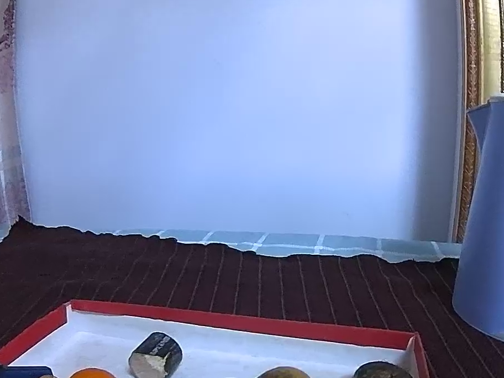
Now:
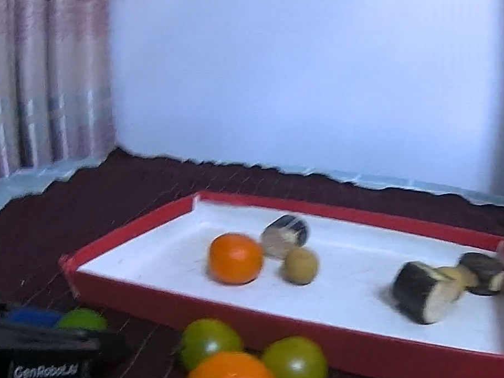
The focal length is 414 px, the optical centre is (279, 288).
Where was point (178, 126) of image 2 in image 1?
[86, 184]
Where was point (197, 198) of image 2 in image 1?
[69, 308]
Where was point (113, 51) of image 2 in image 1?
[20, 106]
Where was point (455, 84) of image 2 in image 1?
[369, 118]
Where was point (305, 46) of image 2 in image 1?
[208, 91]
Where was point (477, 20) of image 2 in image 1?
[391, 46]
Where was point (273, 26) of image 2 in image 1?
[174, 71]
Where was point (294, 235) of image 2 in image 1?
[160, 361]
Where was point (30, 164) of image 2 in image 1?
out of view
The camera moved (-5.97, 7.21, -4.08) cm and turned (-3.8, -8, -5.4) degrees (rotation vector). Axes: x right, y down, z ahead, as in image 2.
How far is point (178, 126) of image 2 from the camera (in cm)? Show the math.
Match in image 1: (86, 184)
Lens distortion: too large to triangulate
Depth ≈ 111.6 cm
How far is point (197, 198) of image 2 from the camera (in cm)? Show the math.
Match in image 1: (69, 308)
Lens distortion: too large to triangulate
Depth ≈ 42.4 cm
